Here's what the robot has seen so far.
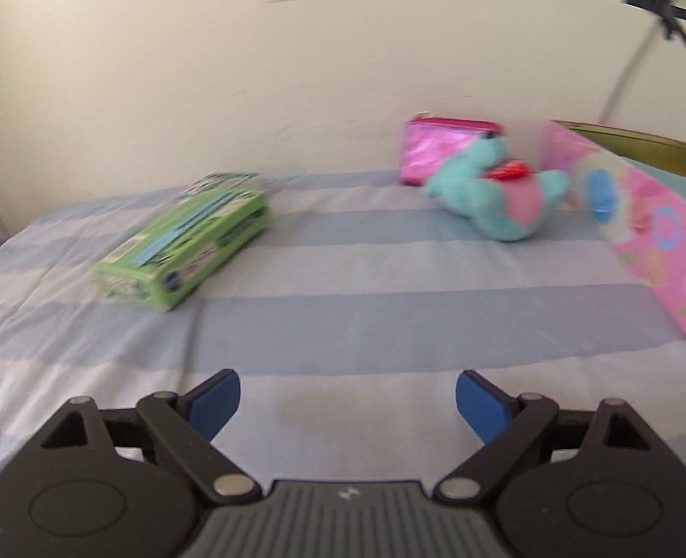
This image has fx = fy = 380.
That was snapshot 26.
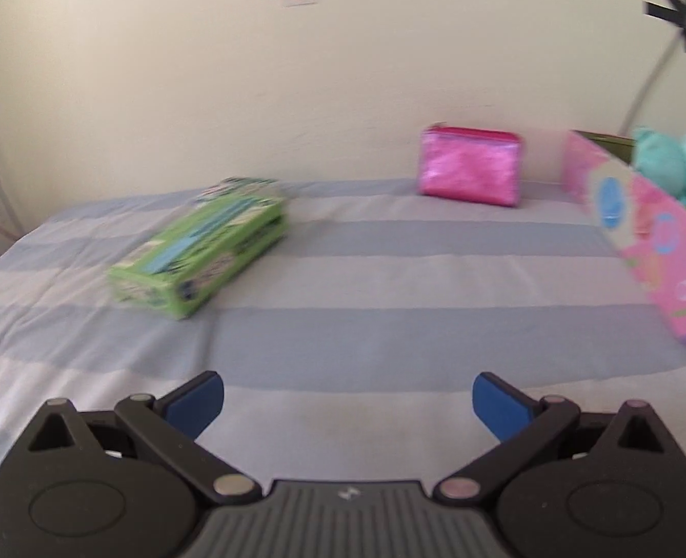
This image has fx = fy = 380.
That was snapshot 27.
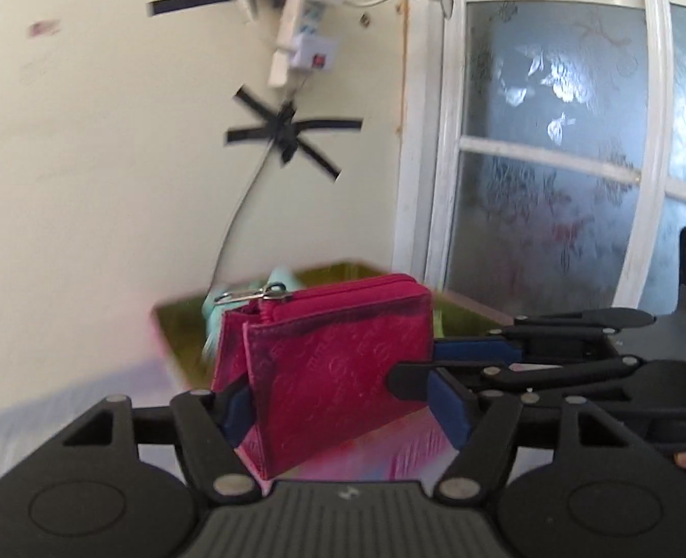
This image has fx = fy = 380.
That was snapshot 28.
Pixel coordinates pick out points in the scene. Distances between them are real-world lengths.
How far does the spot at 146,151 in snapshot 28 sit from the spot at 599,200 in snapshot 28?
Estimated: 59.4 centimetres.

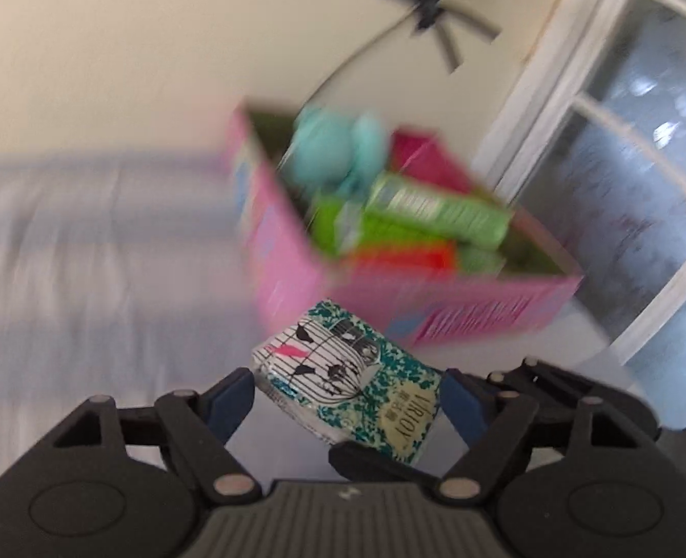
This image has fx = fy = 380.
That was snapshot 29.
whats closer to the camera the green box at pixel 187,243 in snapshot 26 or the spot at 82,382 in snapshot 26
The spot at 82,382 in snapshot 26 is in front.

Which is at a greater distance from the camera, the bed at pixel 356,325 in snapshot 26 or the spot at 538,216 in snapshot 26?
The spot at 538,216 in snapshot 26.

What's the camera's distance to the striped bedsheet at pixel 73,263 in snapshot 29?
21.7 centimetres from the camera.

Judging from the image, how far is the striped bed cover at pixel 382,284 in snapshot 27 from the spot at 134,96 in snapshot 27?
Around 37.3 centimetres.

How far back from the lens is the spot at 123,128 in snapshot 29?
Maybe 34.2 centimetres.

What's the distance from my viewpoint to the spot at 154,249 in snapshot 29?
25.8 centimetres.

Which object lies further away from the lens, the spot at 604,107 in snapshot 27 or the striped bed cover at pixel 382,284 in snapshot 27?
The spot at 604,107 in snapshot 27 is the more distant one.

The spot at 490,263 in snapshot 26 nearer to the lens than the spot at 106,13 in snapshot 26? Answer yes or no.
Yes

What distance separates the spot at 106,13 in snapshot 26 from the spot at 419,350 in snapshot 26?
About 47.6 centimetres, straight-line.

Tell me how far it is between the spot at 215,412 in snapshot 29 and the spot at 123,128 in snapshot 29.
Looks like 36.8 centimetres.

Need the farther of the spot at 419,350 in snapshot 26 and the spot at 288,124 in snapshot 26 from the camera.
That would be the spot at 288,124 in snapshot 26.

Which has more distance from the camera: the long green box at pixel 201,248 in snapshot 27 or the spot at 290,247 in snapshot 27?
It would be the spot at 290,247 in snapshot 27.

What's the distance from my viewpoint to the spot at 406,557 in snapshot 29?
It's 4.4 centimetres away.

